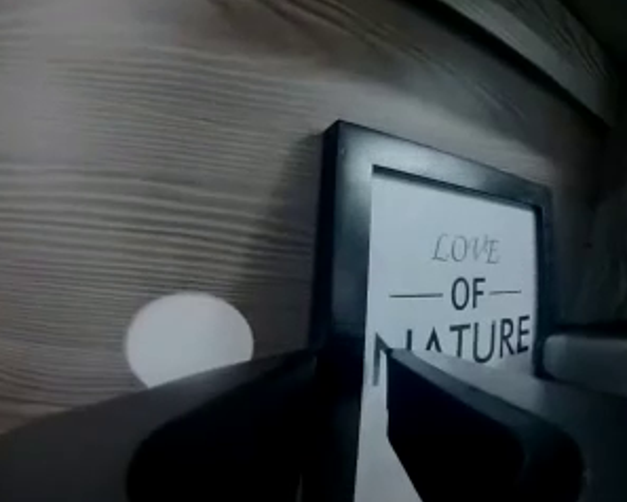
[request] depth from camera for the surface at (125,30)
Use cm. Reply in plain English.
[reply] I'd estimate 8.6 centimeters.
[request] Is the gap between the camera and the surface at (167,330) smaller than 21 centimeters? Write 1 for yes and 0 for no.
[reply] 1
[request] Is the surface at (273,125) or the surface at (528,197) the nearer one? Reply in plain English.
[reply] That's the surface at (273,125).
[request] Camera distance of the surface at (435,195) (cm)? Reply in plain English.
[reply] The camera is 12.9 centimeters from the surface at (435,195).
